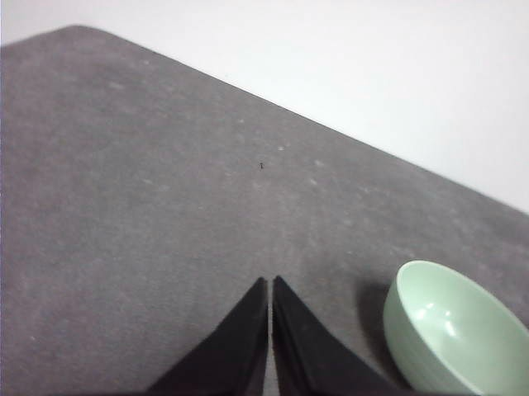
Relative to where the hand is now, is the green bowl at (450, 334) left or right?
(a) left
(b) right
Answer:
(b) right
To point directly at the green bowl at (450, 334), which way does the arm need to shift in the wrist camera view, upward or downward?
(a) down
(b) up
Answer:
(a) down
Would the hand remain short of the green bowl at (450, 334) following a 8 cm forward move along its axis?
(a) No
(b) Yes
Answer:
(b) Yes
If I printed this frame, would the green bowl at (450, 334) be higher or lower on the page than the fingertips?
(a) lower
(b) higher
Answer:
(a) lower
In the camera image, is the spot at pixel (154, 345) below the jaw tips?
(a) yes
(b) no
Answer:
(a) yes
